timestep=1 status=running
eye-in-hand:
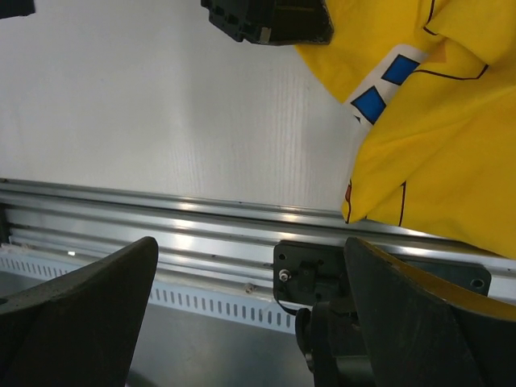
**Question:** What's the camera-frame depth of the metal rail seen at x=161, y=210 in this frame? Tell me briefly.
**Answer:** Somewhere near 0.373 metres.

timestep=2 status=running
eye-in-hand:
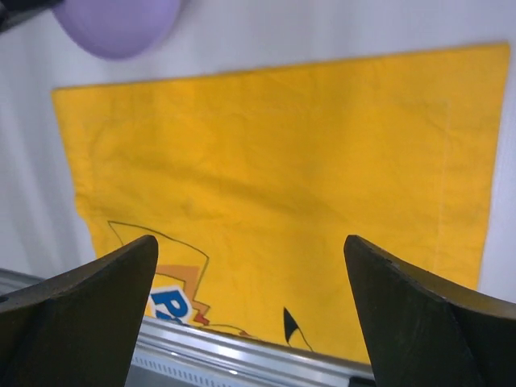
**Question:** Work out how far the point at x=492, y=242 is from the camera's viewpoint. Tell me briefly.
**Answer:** 0.314 metres from the camera.

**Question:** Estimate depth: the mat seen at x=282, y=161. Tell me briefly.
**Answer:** Roughly 0.362 metres.

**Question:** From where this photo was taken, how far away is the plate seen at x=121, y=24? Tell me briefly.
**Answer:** Roughly 0.374 metres from the viewpoint.

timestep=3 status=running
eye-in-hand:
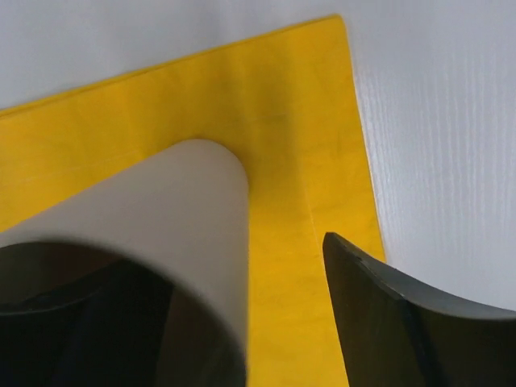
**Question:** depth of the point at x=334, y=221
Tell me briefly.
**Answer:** Roughly 0.211 metres.

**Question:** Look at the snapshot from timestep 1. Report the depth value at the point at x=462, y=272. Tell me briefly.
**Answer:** 0.285 metres or so.

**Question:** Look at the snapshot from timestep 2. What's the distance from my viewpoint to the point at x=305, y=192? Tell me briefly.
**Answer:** I'd estimate 0.365 metres.

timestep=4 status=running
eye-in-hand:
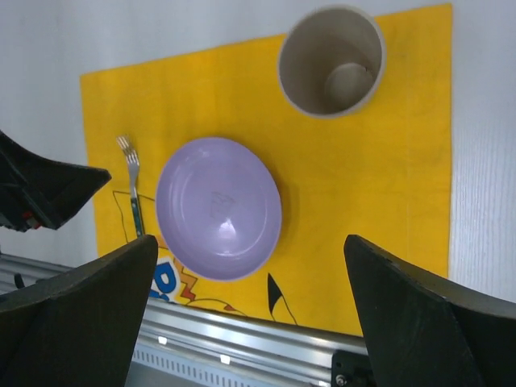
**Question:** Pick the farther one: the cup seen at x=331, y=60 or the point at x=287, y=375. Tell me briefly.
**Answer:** The point at x=287, y=375 is the farther one.

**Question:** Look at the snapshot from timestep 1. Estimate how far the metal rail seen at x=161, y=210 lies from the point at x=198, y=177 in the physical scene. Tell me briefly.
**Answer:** Close to 0.068 metres.

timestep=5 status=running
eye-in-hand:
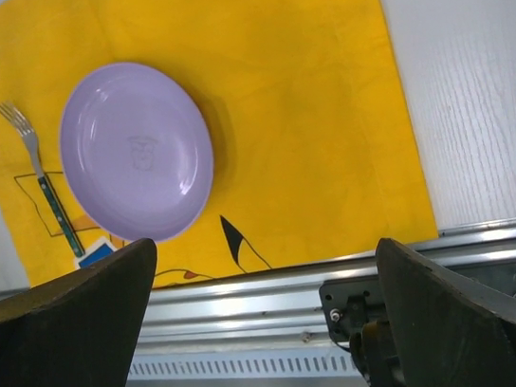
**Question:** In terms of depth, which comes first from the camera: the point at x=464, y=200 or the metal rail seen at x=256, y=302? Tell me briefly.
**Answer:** The point at x=464, y=200.

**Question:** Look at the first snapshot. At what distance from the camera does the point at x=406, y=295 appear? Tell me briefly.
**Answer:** Approximately 0.089 metres.

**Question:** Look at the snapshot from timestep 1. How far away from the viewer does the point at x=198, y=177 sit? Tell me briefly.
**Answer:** Somewhere near 0.343 metres.

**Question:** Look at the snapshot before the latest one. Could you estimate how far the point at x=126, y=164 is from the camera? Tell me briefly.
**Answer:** 0.516 metres, roughly.

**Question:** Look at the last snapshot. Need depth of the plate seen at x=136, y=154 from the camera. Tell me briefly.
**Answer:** Approximately 0.435 metres.

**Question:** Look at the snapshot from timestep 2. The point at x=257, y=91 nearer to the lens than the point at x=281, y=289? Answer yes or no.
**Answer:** Yes.

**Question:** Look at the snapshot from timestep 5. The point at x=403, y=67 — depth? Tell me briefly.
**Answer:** 0.324 metres or so.

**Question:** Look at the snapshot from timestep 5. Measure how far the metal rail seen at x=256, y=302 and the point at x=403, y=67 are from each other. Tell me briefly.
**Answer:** My estimate is 0.297 metres.

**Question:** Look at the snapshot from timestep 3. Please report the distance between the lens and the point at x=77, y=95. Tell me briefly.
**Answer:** Around 0.190 metres.

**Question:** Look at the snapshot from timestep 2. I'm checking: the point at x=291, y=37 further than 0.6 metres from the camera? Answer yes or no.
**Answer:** No.

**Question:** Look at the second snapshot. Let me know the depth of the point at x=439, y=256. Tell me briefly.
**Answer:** The camera is 0.337 metres from the point at x=439, y=256.

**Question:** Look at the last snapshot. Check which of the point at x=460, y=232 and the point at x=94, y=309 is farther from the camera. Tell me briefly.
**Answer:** It's the point at x=460, y=232.

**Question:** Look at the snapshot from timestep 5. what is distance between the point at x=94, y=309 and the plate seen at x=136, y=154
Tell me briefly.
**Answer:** Best guess: 0.359 metres.

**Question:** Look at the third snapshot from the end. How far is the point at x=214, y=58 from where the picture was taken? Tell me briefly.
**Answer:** It's roughly 0.181 metres from the lens.

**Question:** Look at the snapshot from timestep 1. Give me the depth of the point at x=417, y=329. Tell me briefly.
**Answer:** Roughly 0.083 metres.

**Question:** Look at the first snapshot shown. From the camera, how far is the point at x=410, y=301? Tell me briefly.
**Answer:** Close to 0.087 metres.

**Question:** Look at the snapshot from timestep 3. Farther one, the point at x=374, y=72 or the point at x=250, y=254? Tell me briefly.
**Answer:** That would be the point at x=250, y=254.

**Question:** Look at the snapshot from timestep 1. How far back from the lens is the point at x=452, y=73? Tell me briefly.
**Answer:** Somewhere near 0.225 metres.

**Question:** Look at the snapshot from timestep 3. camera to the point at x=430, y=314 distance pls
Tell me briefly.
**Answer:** 0.062 metres from the camera.

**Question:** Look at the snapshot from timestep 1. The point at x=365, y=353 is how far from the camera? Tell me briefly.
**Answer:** About 0.188 metres.

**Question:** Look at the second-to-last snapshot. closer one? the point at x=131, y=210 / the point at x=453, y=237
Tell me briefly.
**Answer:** The point at x=453, y=237 is nearer.

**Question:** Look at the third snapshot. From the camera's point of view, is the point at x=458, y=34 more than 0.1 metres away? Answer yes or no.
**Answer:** Yes.

